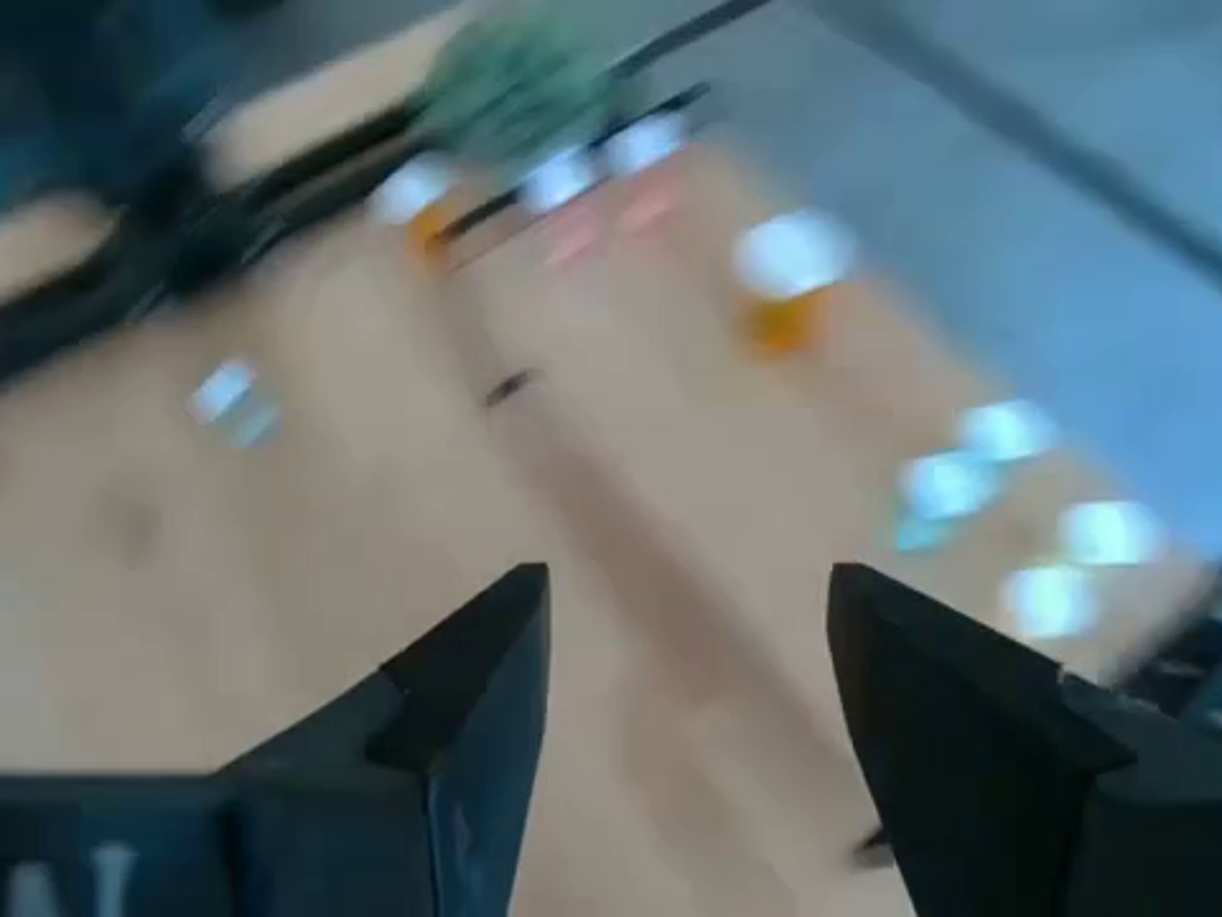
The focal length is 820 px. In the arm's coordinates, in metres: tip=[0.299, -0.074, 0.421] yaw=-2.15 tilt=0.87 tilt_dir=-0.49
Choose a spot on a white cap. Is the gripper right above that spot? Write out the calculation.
White cap: at (798, 250)
Spot straight below the gripper: (693, 839)
Gap right in the picture ≈ 0.065 m
Gap up in the picture ≈ 0.252 m
Picture right, in the arm's axes = (cos(yaw), sin(yaw)) = (cos(-2.15), sin(-2.15)) = (-0.547, -0.837)
Picture up, in the arm's axes = (-sin(yaw), cos(yaw)) = (0.837, -0.547)
Move = gap right × picture right + gap up × picture up = 0.065 × (-0.547, -0.837) + 0.252 × (0.837, -0.547) = (0.175, -0.192) m
New position = tip + move = (0.299, -0.074) + (0.175, -0.192) = (0.474, -0.266) m
Distance to move = √(0.175² + (-0.192)²) = 0.260 m
Lined up (within 0.02 m)? 0.260 ≥ 0.02, so no
